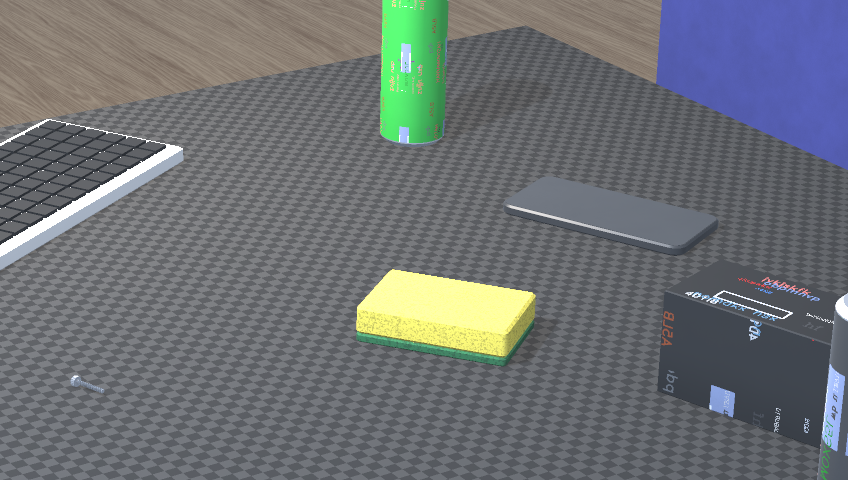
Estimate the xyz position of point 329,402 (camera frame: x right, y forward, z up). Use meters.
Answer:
(-0.060, 1.528, -0.104)

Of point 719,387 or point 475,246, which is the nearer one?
point 719,387

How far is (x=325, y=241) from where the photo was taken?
1.77 meters

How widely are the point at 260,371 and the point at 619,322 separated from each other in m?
0.26

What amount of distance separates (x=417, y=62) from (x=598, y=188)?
0.18 m

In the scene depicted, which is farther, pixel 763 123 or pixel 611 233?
pixel 763 123

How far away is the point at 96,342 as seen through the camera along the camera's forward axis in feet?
5.25

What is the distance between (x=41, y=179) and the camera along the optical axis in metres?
1.82

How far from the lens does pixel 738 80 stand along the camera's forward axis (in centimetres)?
229.3

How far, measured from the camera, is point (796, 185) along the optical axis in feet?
6.23

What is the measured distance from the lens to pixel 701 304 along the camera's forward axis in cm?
151.2

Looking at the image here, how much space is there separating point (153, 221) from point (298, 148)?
0.19 m

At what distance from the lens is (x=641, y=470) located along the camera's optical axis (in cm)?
145.6

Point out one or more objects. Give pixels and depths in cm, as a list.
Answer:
- sponge (446,317): 159.0 cm

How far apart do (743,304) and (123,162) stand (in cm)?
56.6

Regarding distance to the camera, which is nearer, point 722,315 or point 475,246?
point 722,315

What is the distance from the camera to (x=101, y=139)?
190.2 cm

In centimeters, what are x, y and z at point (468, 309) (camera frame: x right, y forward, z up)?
(3.0, 160.2, -4.7)
